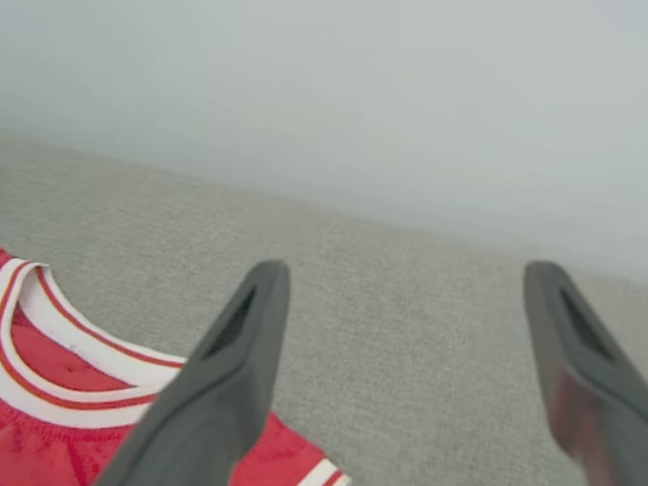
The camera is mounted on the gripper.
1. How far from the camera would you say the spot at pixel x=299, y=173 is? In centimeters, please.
65.1 cm
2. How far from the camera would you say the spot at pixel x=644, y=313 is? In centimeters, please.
39.4 cm
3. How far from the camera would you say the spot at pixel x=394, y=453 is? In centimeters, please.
28.2 cm
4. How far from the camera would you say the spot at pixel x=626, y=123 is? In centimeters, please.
50.9 cm
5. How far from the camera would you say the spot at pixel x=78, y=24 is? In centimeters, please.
65.1 cm
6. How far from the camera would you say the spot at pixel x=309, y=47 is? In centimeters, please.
57.4 cm
